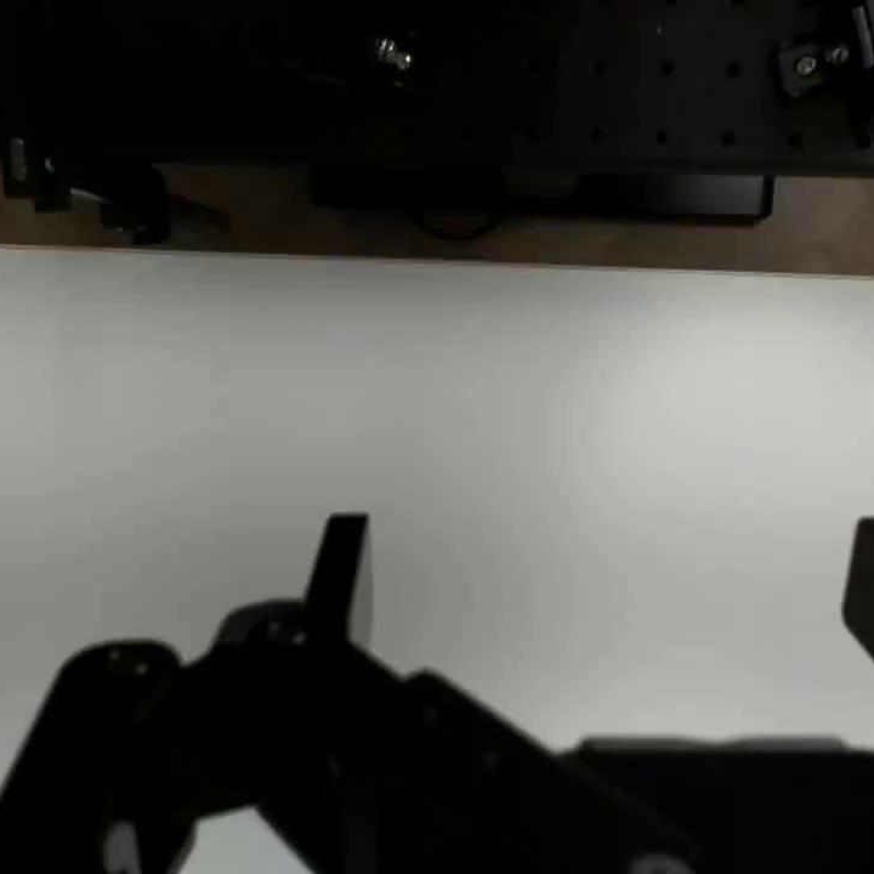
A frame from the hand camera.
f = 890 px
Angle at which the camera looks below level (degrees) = 80
